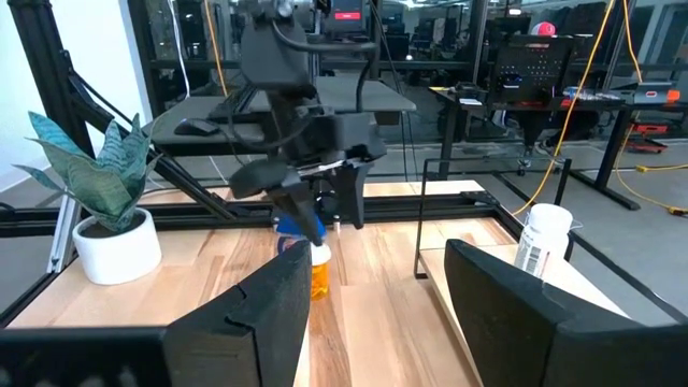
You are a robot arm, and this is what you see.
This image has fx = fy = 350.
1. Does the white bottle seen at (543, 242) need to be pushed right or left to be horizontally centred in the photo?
left
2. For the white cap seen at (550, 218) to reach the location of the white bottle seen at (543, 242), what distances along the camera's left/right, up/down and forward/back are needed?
left 7 mm, down 28 mm, forward 3 mm
